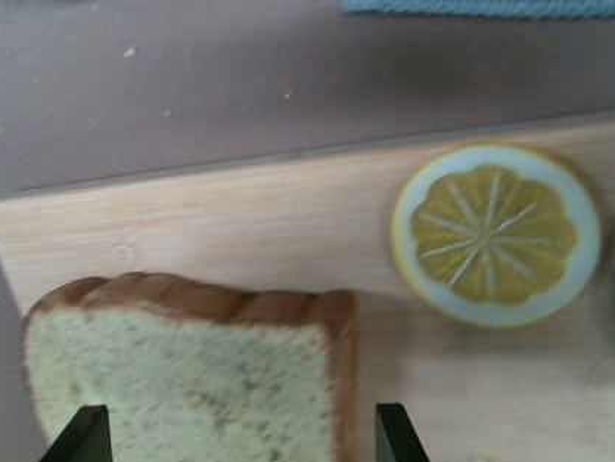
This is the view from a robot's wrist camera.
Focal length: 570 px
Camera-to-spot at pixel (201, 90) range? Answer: 19.9 cm
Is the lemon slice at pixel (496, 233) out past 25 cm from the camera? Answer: Nope
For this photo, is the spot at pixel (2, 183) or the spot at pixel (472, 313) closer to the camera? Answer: The spot at pixel (472, 313)
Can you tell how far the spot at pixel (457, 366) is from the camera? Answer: 19.8 cm
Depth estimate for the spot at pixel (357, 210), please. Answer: 18.7 cm
